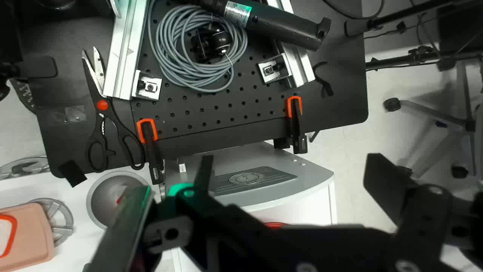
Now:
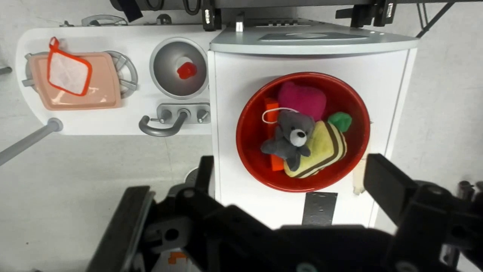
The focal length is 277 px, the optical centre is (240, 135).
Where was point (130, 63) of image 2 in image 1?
[64, 206]
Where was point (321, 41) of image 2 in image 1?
[262, 192]
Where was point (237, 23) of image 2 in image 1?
[180, 165]
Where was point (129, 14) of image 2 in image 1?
[71, 180]
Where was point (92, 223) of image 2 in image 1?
out of view
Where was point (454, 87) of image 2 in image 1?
[359, 157]
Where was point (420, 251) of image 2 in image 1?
on the gripper
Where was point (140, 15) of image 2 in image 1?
[84, 178]
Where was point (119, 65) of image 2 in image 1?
[50, 212]
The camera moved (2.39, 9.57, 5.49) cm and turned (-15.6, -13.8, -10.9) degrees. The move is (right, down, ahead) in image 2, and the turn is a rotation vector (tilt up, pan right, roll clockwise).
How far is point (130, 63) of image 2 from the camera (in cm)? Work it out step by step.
In image 1: (64, 206)
Lens distortion: small
Without the rotation = (64, 206) rotated by (15.6, 13.8, 10.9) degrees = (146, 102)
Disparity in y = 102 - 63 = 39 px
Pixels from centre = 102 - 135 = -33 px
Depth = (focal length · move down - pixels from centre · move ahead) / disparity = (277 · 9.57 - (-33) · 5.49) / 39 = (2650.89 - (-181.17)) / 39 = 2832.06 / 39 = 72.6 cm
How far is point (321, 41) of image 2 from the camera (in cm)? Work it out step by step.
In image 1: (262, 192)
Lens distortion: small
Without the rotation = (262, 192) rotated by (15.6, 13.8, 10.9) degrees = (326, 126)
Disparity in y = 126 - 41 = 85 px
Pixels from centre = 126 - 135 = -9 px
Depth = (focal length · move down - pixels from centre · move ahead) / disparity = (277 · 9.57 - (-9) · 5.49) / 85 = (2650.89 - (-49.41)) / 85 = 2700.3 / 85 = 31.8 cm
